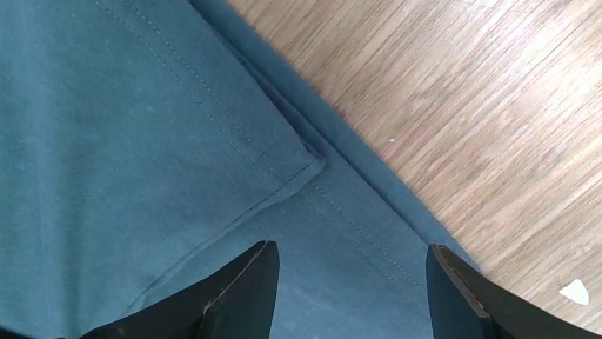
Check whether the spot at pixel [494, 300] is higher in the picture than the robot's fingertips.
No
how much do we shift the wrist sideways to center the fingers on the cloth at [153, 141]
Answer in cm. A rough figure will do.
Left 8 cm
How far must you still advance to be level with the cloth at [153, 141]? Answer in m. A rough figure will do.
0.05 m
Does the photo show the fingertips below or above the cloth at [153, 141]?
Below
